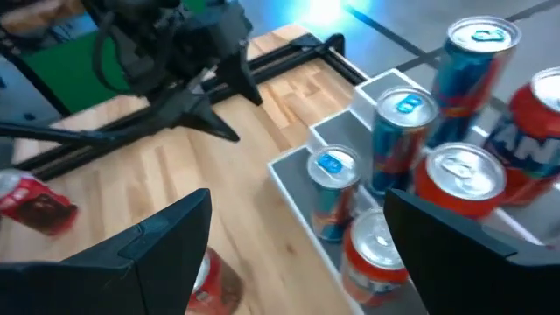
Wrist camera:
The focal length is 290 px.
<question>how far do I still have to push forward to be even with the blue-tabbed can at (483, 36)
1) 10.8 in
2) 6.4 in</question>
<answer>2) 6.4 in</answer>
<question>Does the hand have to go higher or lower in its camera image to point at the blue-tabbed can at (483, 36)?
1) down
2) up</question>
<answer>2) up</answer>
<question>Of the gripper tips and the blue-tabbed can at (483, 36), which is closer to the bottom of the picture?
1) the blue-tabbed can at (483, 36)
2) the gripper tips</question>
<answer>2) the gripper tips</answer>
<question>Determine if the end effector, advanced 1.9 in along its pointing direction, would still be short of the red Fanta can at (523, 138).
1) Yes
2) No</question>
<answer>1) Yes</answer>
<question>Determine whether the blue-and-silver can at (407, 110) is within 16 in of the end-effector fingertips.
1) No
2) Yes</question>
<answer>2) Yes</answer>
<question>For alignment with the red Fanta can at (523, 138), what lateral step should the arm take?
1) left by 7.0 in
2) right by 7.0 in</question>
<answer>2) right by 7.0 in</answer>
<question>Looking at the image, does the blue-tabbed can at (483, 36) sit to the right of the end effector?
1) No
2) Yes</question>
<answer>2) Yes</answer>
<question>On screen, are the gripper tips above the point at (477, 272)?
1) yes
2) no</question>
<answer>1) yes</answer>
